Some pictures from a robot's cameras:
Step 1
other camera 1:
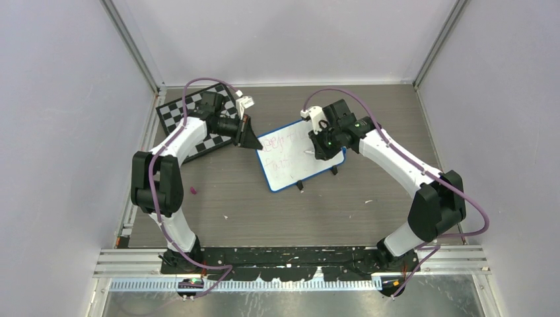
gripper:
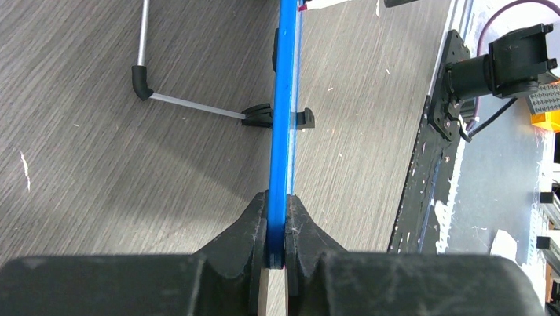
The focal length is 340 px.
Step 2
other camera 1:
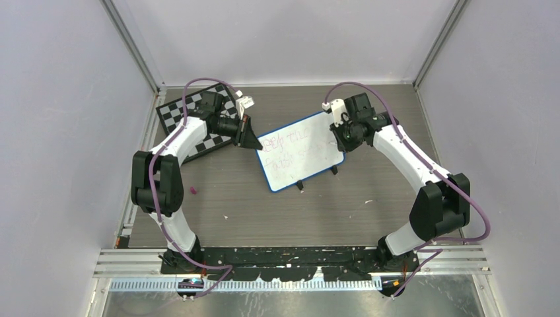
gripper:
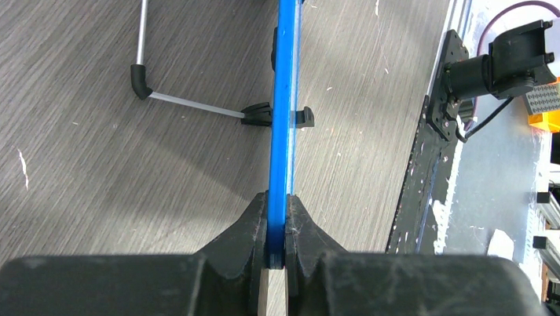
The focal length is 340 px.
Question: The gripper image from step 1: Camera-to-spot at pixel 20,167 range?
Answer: The estimated depth of the spot at pixel 20,167 from the camera is 0.211 metres.

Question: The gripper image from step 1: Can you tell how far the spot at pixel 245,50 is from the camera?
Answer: The spot at pixel 245,50 is at a depth of 0.327 metres.

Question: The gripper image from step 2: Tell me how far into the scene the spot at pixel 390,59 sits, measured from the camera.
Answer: The spot at pixel 390,59 sits 0.476 metres from the camera.

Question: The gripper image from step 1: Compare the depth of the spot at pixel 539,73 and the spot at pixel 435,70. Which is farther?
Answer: Measured from the camera, the farther of the spot at pixel 539,73 and the spot at pixel 435,70 is the spot at pixel 435,70.

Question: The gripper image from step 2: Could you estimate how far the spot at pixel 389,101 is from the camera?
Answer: From the lens, the spot at pixel 389,101 is about 0.466 metres away.

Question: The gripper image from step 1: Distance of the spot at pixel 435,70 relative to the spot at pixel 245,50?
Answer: From the spot at pixel 245,50 to the spot at pixel 435,70 it is 0.367 metres.

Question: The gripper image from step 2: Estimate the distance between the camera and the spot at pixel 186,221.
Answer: The spot at pixel 186,221 appears at a camera distance of 0.273 metres.

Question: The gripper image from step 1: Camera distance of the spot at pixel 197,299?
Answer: The spot at pixel 197,299 has a depth from the camera of 0.032 metres.

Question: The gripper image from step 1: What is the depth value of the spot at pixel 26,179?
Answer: The depth at the spot at pixel 26,179 is 0.213 metres.

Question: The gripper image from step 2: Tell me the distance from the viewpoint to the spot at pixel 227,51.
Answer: The depth at the spot at pixel 227,51 is 0.312 metres.

